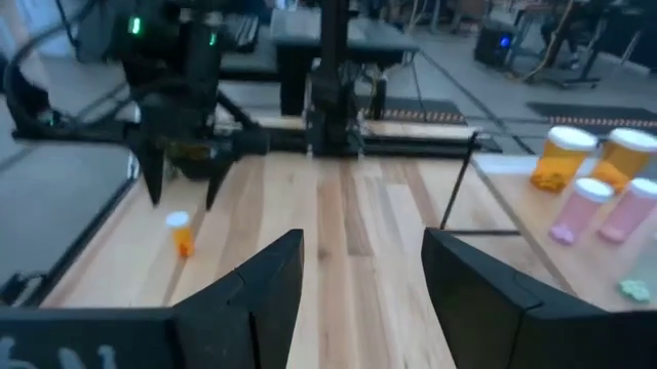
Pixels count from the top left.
1. In a camera coordinate system whose z axis points into the scene, would the white-capped pink bottle near (591, 194) sit at a higher z than the small orange bottle near (179, 221)?
No
2. On a centred gripper, which side is a bumper pad against the white-capped pink bottle near (591, 194) least needed, right or left?
Left
3. For the white-capped pink bottle near (591, 194) and the small orange bottle near (179, 221) to be equally far from the camera by moving only the white-capped pink bottle near (591, 194), should the white-capped pink bottle near (591, 194) go toward the camera or away from the camera?
Away from the camera
4. A mislabeled point sits on the small orange bottle near (179, 221) although it was supposed to mark the white cap near (569, 137). Is the mistake an offset to the right or left?
Left
5. On which side should I place a label so it stays clear of the white cap near (569, 137), left or right?
Left
6. Would nudging the small orange bottle near (179, 221) rightward in the camera's view give it more room from the white-capped pink bottle near (591, 194)?
No
